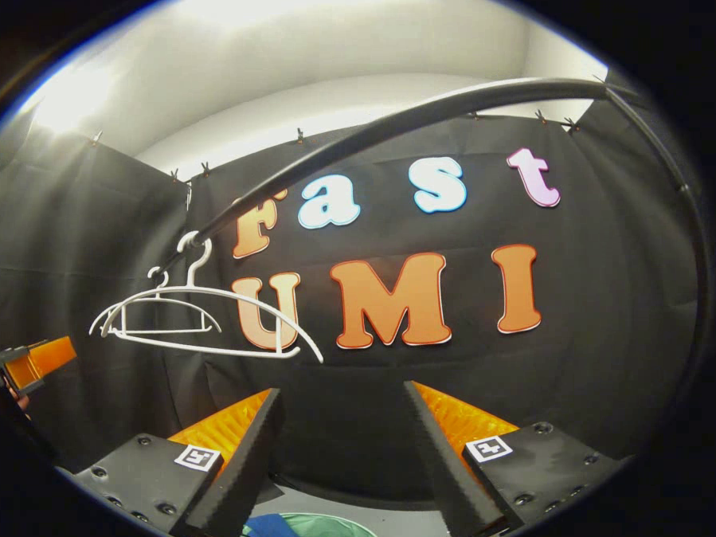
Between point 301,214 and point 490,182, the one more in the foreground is point 490,182.
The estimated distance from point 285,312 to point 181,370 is five hundred ninety-eight millimetres.
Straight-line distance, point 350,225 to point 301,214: two hundred one millimetres.
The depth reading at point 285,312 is eight hundred forty-two millimetres.
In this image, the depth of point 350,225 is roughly eight hundred forty-eight millimetres.
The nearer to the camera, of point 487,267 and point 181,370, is point 487,267.
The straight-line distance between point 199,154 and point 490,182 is one thousand eight hundred fifty-four millimetres.
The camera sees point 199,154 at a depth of one thousand four hundred forty millimetres.
